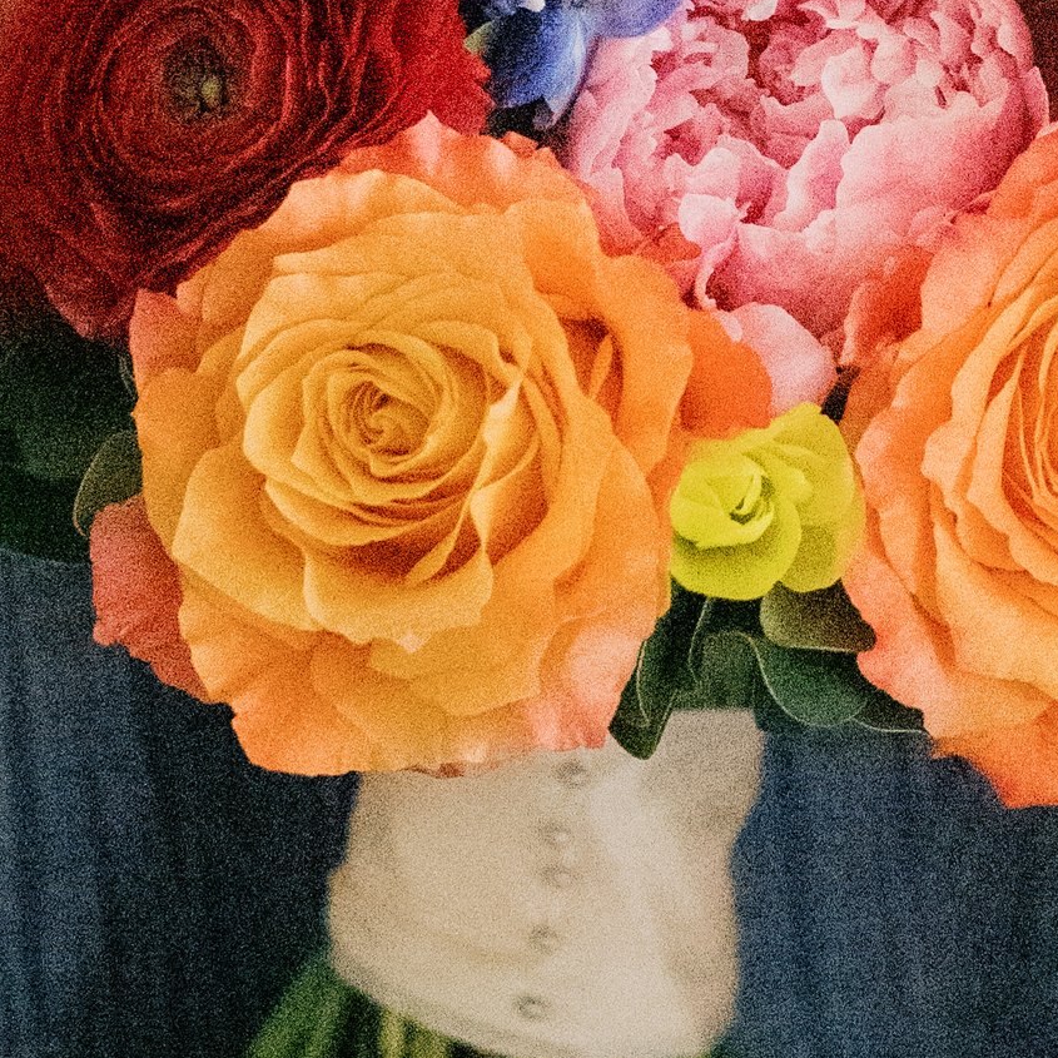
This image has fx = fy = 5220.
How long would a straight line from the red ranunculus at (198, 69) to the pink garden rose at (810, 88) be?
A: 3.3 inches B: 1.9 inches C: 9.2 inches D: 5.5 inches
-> A: 3.3 inches
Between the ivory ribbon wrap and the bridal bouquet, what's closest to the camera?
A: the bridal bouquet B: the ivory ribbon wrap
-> A: the bridal bouquet
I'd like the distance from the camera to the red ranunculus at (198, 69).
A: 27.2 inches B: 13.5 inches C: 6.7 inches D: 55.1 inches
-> A: 27.2 inches
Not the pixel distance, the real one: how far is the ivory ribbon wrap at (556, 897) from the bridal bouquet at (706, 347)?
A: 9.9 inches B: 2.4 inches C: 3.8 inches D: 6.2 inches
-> D: 6.2 inches
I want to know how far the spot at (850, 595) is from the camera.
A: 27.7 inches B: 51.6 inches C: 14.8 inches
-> A: 27.7 inches
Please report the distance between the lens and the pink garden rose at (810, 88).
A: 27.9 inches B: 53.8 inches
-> A: 27.9 inches
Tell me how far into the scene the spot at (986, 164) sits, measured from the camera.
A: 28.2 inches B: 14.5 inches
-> A: 28.2 inches
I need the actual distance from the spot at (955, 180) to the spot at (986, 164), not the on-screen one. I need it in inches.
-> 0.2 inches
